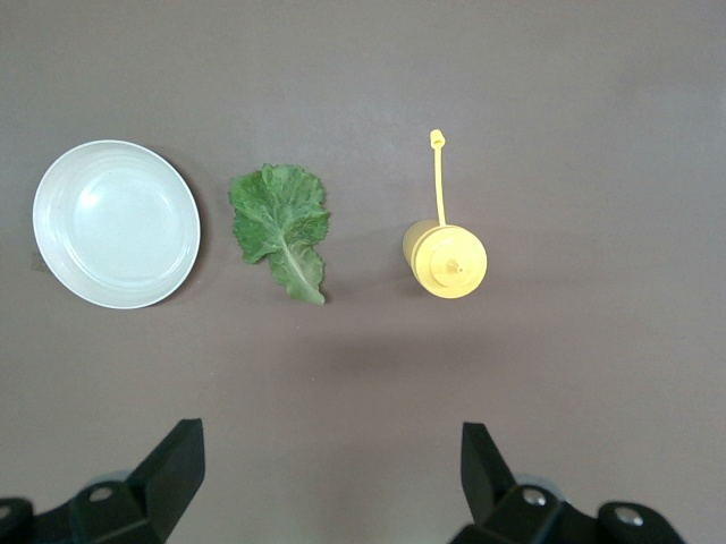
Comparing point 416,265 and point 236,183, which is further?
point 236,183

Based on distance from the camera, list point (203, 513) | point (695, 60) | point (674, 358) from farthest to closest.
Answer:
point (203, 513)
point (674, 358)
point (695, 60)

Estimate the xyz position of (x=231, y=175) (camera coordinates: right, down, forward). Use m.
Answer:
(-0.161, -0.119, 0.528)

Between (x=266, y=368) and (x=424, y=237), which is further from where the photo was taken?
(x=266, y=368)

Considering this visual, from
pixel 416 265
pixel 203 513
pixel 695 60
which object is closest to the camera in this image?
pixel 416 265

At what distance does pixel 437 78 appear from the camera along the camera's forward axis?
0.506m

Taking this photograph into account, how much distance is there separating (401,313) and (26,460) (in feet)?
1.796

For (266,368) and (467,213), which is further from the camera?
(266,368)

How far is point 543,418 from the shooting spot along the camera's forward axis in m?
0.572

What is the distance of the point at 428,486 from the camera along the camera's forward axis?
0.590 metres

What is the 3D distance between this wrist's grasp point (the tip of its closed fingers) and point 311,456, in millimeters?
464

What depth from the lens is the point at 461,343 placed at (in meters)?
0.557

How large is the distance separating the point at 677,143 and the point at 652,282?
0.552 feet

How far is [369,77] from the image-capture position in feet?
1.664

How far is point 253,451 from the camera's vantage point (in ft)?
1.920

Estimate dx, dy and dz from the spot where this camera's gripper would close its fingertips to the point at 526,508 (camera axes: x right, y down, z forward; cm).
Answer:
(4.8, -0.6, -6.3)

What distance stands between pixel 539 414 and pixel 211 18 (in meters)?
0.629

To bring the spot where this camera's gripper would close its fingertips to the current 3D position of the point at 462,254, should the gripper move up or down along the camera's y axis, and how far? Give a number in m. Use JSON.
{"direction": "up", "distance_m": 0.076}

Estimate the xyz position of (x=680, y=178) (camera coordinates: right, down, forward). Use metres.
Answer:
(0.376, -0.114, 0.520)

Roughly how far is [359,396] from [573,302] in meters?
0.296

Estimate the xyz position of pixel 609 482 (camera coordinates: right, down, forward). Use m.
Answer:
(0.329, 0.281, 0.585)

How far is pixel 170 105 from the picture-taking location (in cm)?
51.5

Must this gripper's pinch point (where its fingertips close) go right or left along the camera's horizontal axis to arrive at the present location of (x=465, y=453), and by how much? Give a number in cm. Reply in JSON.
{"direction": "right", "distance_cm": 4.3}

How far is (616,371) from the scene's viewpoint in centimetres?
56.0

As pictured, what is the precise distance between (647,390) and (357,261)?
1.347 ft

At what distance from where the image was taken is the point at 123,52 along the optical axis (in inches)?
19.94

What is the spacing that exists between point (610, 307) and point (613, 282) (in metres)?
0.032
